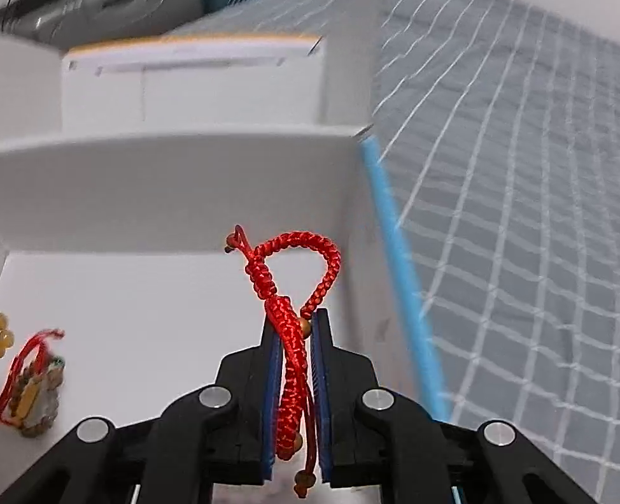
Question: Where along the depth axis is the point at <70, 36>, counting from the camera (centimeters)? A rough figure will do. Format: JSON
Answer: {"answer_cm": 54}

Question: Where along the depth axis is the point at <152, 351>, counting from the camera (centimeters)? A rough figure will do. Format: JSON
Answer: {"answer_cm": 27}

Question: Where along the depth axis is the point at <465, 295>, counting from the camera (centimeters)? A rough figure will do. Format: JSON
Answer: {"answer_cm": 31}

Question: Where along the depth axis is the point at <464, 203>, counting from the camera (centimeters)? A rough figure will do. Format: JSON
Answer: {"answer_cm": 38}

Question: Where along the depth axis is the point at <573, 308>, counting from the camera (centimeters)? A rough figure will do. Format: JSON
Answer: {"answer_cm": 31}

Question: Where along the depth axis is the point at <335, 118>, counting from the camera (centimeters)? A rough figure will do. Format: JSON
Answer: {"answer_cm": 40}

